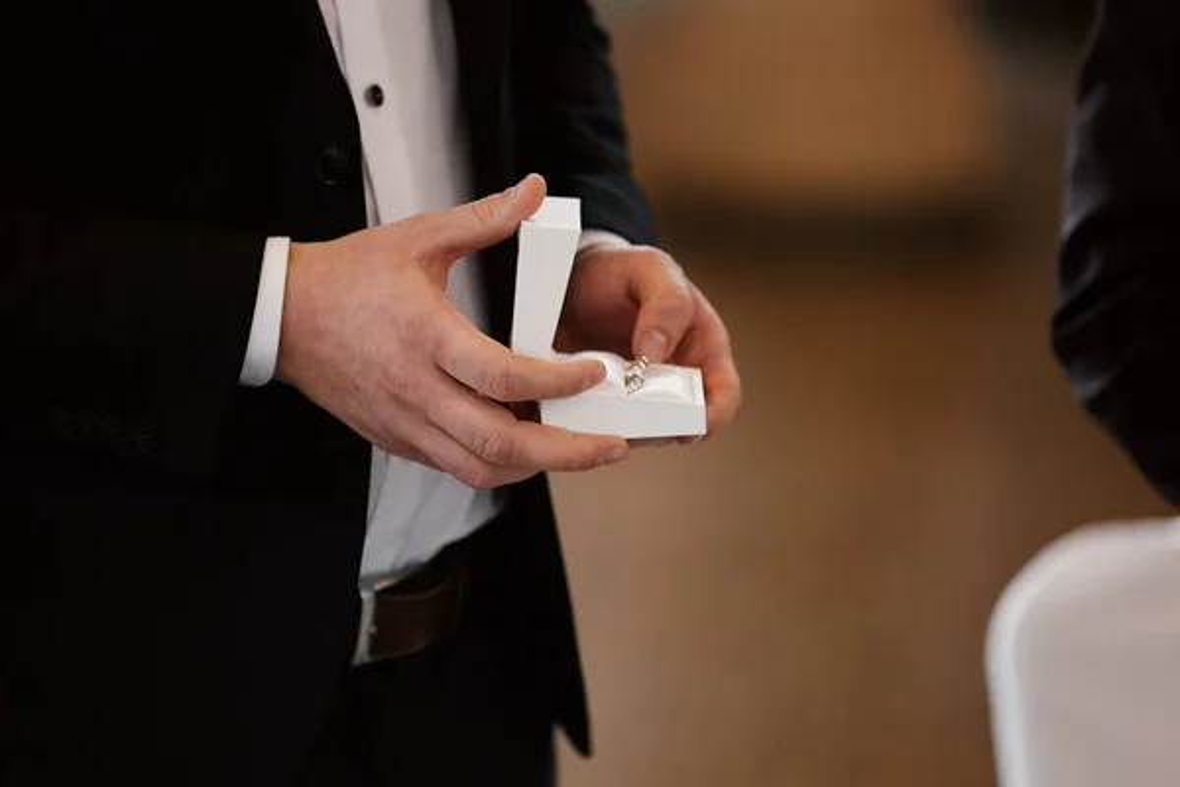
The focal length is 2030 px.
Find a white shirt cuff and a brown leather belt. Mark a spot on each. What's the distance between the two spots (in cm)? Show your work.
White shirt cuff: pixel (268, 315), depth ≈ 87.3 cm
Brown leather belt: pixel (417, 606), depth ≈ 106.4 cm
Offset in the image plane ≈ 15.3 cm
Depth offset = 106.4 − 87.3 = 19.1 cm
Distance = √(offset in the image plane² + depth offset²) = √(15.3² + 19.1²) = 24.5 cm
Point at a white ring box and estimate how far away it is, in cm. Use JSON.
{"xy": [539, 331], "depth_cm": 86.4}
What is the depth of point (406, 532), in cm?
104.2
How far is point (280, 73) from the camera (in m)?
0.924
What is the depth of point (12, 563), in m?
0.944
